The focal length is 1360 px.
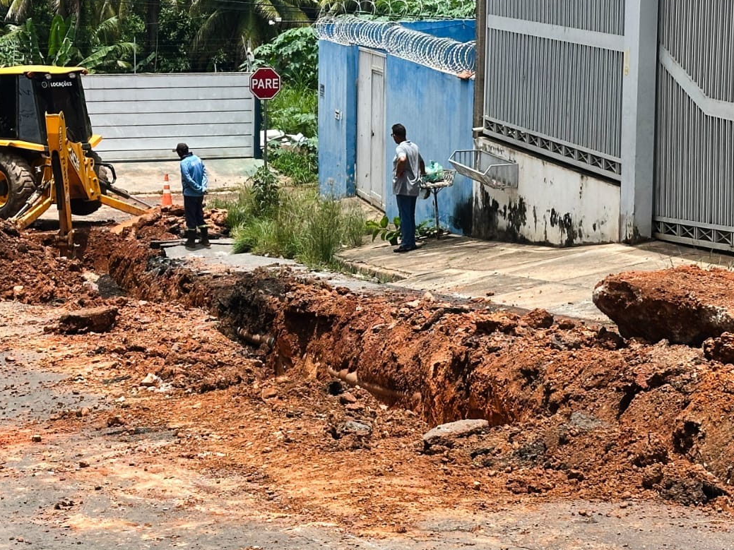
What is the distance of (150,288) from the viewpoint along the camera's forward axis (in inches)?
666

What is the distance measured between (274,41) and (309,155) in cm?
836

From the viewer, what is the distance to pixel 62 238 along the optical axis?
1956 centimetres

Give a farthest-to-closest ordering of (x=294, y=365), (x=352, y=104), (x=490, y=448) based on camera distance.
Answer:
(x=352, y=104), (x=294, y=365), (x=490, y=448)

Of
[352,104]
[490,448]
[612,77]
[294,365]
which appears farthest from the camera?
[352,104]

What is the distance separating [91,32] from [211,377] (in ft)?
105

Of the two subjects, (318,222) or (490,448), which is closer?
(490,448)

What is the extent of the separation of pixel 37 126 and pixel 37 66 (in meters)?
1.12

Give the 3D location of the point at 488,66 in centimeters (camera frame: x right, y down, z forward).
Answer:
(171, -294, 1924)

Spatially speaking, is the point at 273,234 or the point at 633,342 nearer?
the point at 633,342

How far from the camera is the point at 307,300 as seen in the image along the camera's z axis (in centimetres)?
1294

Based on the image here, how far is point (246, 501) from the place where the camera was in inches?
312

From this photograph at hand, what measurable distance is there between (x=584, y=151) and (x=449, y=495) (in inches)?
360

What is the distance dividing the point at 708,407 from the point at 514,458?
3.93ft

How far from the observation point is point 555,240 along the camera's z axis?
55.2 feet

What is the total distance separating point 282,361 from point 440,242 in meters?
5.68

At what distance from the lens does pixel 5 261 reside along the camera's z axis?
17532 mm

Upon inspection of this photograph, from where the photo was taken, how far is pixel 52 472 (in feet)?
28.8

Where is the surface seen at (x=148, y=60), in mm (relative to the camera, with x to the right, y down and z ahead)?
(-6720, -6592, 41576)

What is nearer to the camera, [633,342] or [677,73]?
[633,342]

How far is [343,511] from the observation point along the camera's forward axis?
7537mm

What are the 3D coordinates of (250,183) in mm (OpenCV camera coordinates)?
(-2163, -1691, 25215)

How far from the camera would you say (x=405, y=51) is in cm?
2083
